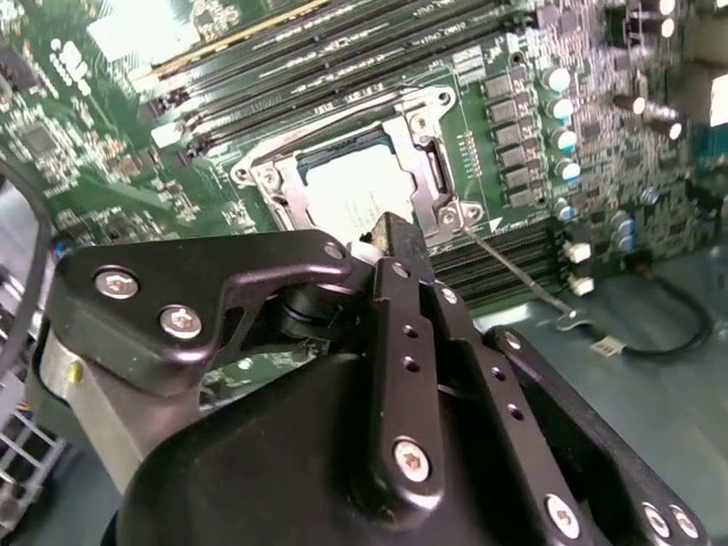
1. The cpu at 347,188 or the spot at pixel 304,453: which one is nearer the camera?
the spot at pixel 304,453
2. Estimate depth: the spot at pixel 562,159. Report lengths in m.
~0.204 m
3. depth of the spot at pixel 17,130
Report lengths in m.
~0.191 m
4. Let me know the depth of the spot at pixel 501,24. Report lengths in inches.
~6.8 in
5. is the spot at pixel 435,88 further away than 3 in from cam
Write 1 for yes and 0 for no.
1
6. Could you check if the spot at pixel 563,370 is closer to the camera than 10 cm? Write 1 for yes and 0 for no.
0
